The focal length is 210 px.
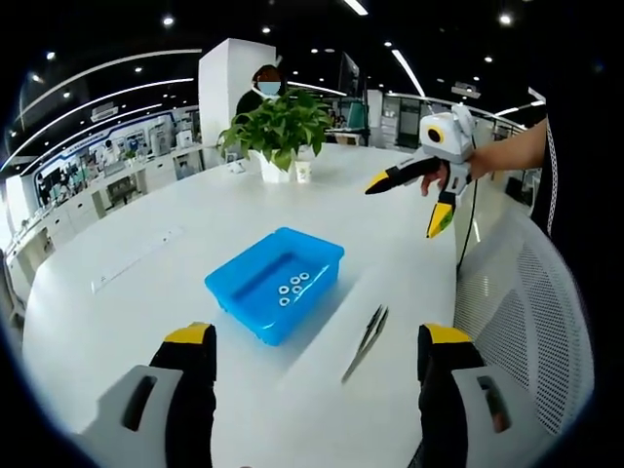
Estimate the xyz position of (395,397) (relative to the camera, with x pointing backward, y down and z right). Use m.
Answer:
(-0.154, 0.170, 0.084)

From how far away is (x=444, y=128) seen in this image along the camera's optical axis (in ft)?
0.685

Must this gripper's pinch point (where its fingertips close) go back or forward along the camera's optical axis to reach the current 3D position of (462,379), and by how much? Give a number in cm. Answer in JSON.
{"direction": "back", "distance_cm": 6.8}

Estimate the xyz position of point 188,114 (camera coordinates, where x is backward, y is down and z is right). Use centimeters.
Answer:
(-367.3, -293.9, -308.8)

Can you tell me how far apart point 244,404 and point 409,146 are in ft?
20.243

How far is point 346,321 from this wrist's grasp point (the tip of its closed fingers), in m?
0.147

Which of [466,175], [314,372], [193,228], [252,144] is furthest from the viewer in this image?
[252,144]

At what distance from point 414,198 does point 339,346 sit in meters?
0.561

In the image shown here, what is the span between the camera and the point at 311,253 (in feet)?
1.087

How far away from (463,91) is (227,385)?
6.444 m

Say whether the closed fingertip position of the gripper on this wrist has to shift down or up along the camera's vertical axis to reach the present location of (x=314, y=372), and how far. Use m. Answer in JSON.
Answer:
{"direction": "down", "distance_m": 0.091}

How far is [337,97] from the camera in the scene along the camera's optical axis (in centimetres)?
503.8

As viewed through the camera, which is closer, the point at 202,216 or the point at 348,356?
the point at 348,356

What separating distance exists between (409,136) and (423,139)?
5.878 m

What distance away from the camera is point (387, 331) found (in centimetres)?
23.0

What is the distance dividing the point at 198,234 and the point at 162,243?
0.332 feet

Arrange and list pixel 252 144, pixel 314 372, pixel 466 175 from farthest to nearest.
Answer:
pixel 252 144
pixel 466 175
pixel 314 372

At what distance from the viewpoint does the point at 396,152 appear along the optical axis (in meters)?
1.449

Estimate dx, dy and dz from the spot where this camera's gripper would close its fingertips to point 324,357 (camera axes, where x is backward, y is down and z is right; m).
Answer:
(-0.089, 0.080, 0.006)

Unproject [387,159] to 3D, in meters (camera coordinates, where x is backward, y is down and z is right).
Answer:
(-1.165, -0.471, 0.449)

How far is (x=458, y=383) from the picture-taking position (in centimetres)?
4.6

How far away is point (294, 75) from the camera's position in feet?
12.930

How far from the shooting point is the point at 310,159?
27.19 inches

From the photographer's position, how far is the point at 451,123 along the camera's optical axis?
0.201 m

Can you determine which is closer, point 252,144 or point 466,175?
point 466,175

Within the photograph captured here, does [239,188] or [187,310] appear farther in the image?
[239,188]

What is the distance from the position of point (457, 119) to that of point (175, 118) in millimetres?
5576
